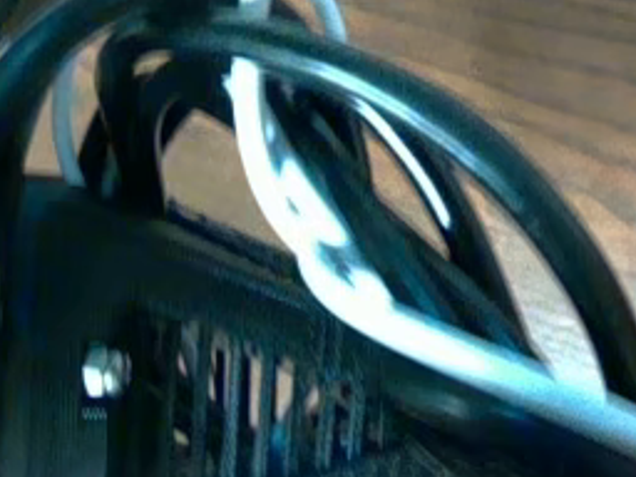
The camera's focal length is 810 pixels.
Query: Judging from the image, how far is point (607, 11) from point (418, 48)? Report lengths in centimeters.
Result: 7.2
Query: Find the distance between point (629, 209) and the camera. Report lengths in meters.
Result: 0.275
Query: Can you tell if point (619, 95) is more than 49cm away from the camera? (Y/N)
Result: N
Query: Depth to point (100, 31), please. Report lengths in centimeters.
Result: 10.3
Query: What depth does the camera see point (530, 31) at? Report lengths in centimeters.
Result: 29.7
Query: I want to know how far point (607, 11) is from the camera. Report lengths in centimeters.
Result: 28.2
